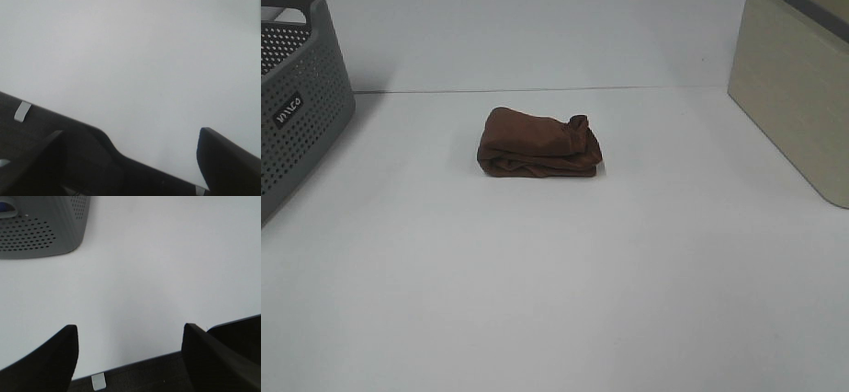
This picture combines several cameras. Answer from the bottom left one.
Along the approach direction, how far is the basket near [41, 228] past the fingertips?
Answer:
0.260 m.
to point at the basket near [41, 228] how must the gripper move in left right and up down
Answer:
0.148 m to the left; 0.040 m up.
